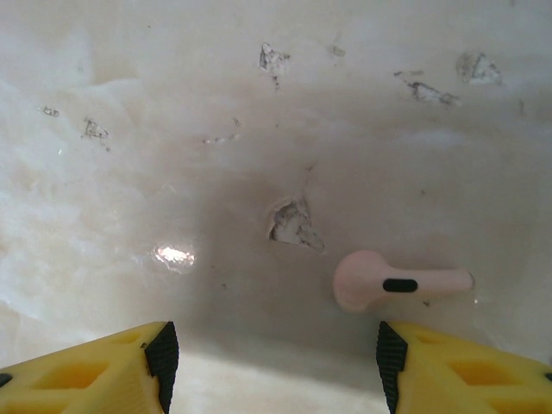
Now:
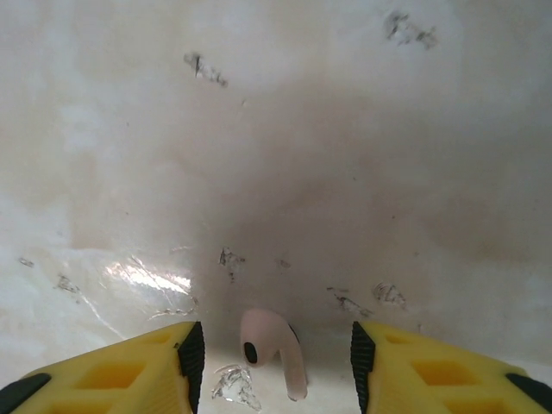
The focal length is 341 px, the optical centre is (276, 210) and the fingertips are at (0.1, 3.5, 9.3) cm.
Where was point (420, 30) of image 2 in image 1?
out of view
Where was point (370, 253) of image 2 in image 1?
[447, 12]
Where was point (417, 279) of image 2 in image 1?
[516, 37]
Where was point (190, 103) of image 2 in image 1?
out of view
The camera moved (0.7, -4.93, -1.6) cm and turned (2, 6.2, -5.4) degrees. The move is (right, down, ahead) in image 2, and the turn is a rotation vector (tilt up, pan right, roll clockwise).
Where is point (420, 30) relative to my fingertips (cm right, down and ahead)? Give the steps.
Match in image 1: out of view, so can't triangulate
Estimated depth: about 8.4 cm
Right of the camera = (x - centre x) * depth / focal length = (420 - 276) * 8.4 / 341 = 3.5 cm
Down from the camera = (y - centre y) * depth / focal length = (30 - 210) * 8.4 / 341 = -4.4 cm
Offset = (right, down, depth) - fingertips = (3.5, -4.4, 8.4) - (0.1, 3.5, 9.3) = (3.4, -7.9, -0.9) cm
Between the fingers? no
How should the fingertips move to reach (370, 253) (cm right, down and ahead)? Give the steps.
Match in image 1: (447, 12)
Lens distortion: small
Corrected for the turn = (447, 12) rotated by (-2, -6.2, 5.4) degrees = (416, 51)
Disparity in y = 51 - 253 = -202 px
Pixels from centre = 51 - 210 = -159 px
Depth = (focal length * move down - pixels from centre * move ahead) / disparity = (341 * (-4.93) - (-159) * (-1.6)) / (-202) = (-1681.13 - 254.4) / (-202) = -1935.53 / (-202) = 9.6 cm
Right of the camera = (x - centre x) * depth / focal length = (370 - 276) * 9.6 / 341 = 2.6 cm
Down from the camera = (y - centre y) * depth / focal length = (253 - 210) * 9.6 / 341 = 1.2 cm
Offset = (right, down, depth) - fingertips = (2.6, 1.2, 9.6) - (0.1, 3.5, 9.3) = (2.5, -2.3, 0.3) cm
Between the fingers? no
